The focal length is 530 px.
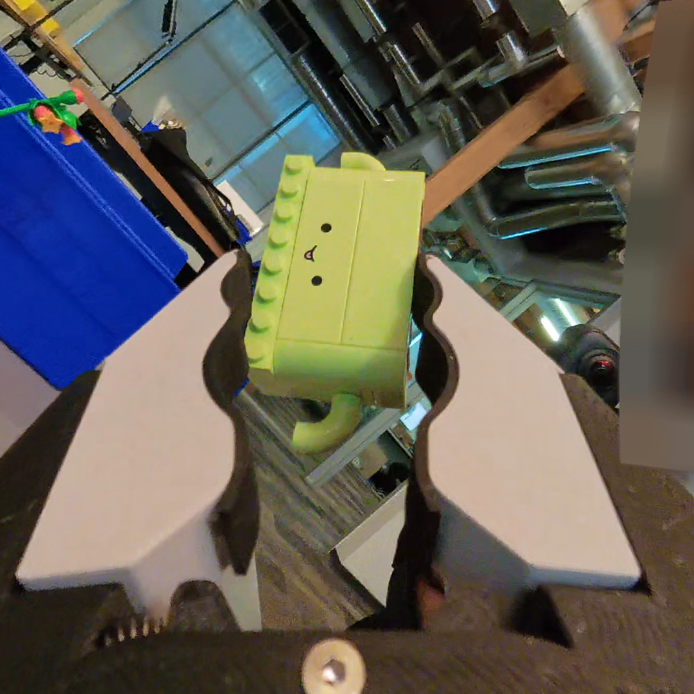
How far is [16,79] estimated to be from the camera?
437 mm

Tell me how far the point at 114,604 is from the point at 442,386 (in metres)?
0.064

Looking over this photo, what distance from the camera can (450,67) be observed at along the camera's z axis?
404.6cm

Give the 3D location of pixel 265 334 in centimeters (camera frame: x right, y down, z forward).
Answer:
(-2.0, -0.4, 13.0)

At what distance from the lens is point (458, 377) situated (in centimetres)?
9.4

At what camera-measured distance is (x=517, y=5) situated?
8.214ft

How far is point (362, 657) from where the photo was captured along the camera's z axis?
5.4cm

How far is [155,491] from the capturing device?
0.073 metres

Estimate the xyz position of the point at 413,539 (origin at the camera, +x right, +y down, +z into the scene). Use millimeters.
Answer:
(26, 73, 209)

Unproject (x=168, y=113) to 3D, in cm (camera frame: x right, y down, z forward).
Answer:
(-83.1, -109.4, 237.7)

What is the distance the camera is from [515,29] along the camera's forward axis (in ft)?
9.920

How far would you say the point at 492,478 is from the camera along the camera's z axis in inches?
2.99

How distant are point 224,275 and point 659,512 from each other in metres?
0.090

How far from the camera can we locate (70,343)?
329 mm
